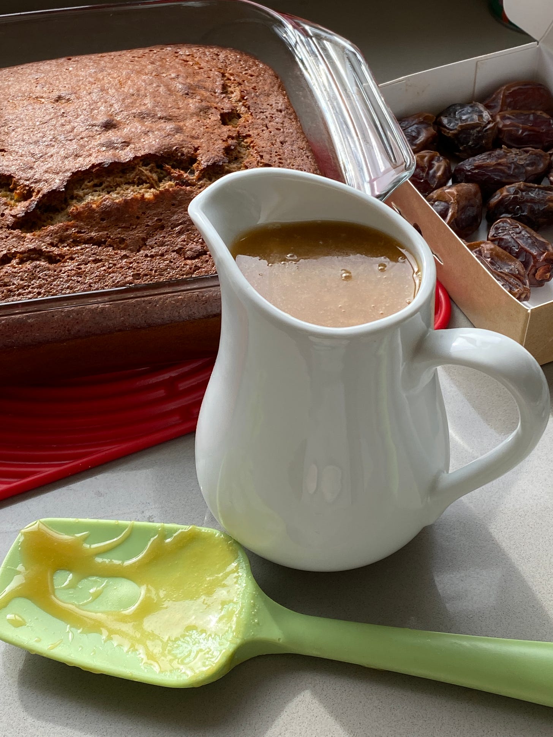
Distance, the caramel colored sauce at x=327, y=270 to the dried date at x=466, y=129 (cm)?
22.6
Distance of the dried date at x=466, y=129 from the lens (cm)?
56.2
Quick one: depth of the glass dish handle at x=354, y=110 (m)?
0.524
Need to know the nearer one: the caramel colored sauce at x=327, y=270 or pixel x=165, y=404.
caramel colored sauce at x=327, y=270
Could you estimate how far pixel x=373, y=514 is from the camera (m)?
0.382
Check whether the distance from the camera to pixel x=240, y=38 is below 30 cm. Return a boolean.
False
